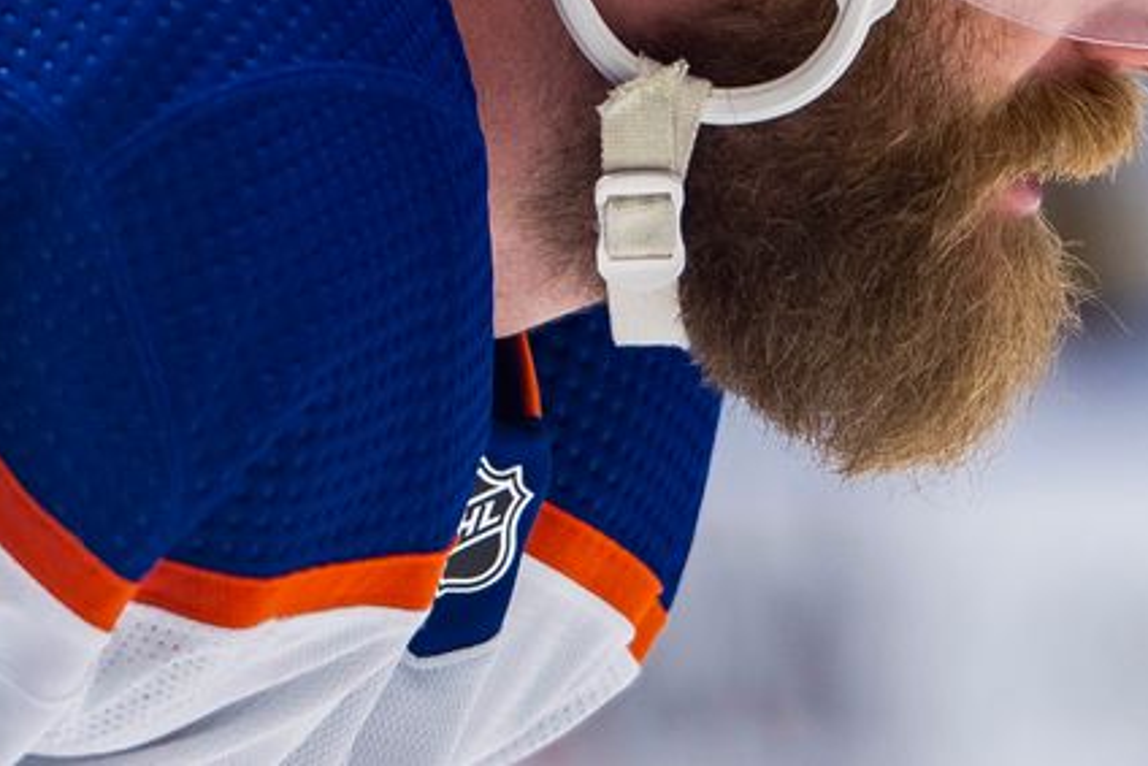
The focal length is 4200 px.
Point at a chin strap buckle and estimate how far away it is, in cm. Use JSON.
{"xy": [645, 201], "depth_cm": 108.6}
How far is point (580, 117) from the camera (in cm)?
109.8
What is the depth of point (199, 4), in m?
0.944
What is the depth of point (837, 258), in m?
1.122
